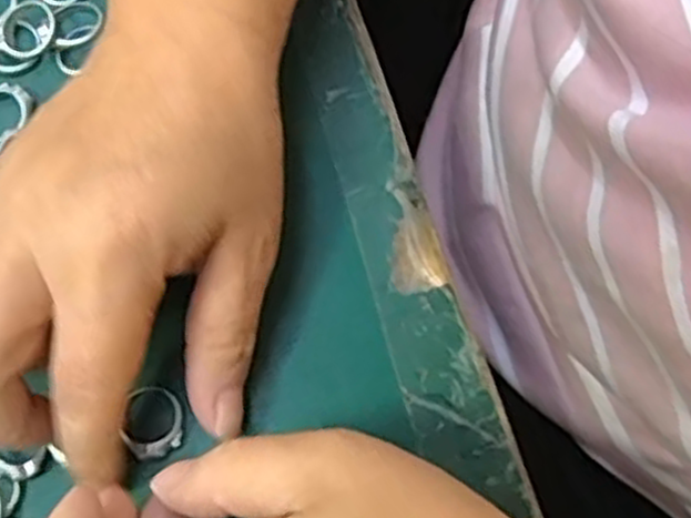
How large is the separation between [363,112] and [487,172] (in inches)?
2.95

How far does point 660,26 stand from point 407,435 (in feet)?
0.446

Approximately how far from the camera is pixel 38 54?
0.296 meters

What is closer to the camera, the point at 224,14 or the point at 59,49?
the point at 224,14

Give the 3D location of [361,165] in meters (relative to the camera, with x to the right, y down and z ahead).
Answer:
(0.005, -0.031, 0.290)

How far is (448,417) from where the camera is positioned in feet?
0.874

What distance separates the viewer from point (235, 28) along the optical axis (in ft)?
0.776

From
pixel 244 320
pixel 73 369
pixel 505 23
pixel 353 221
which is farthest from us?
pixel 505 23

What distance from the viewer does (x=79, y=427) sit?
0.224 m

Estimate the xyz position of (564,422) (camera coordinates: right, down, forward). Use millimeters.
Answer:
(86, 64, 347)

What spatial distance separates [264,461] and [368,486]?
0.028 metres

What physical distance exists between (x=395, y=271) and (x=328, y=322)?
27 millimetres

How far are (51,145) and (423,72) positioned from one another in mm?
219

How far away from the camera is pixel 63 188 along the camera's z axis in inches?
8.71

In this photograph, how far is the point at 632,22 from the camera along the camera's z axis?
0.774 ft

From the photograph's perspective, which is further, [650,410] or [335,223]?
[335,223]

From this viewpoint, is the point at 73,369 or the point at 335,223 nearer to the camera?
the point at 73,369

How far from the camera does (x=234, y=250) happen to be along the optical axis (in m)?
0.239

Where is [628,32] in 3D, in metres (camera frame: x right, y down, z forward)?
(0.077, -0.061, 0.237)

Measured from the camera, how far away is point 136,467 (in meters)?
0.257

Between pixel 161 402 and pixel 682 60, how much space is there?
174 millimetres

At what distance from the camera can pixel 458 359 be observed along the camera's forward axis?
0.271 metres

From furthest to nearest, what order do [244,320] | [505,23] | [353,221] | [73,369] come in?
[505,23]
[353,221]
[244,320]
[73,369]
